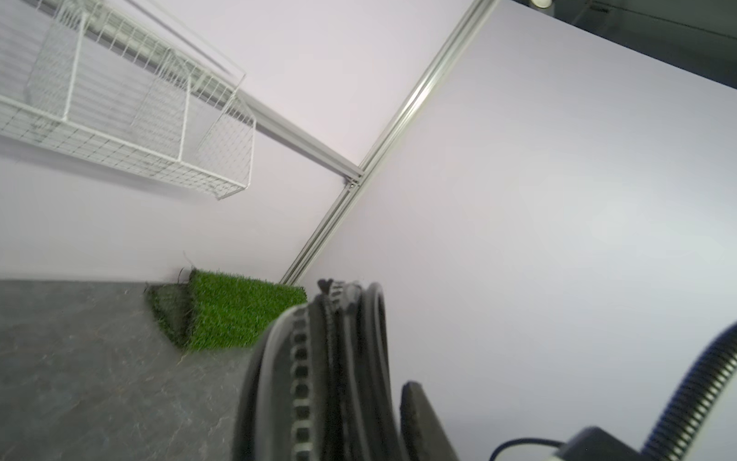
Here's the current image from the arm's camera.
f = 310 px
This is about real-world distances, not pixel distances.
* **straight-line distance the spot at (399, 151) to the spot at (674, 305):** 0.626 meters
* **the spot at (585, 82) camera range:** 0.702 meters
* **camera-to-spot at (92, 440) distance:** 0.351 meters
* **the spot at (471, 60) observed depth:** 0.822 meters
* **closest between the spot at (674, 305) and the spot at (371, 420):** the spot at (371, 420)
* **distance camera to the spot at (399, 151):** 0.872 meters
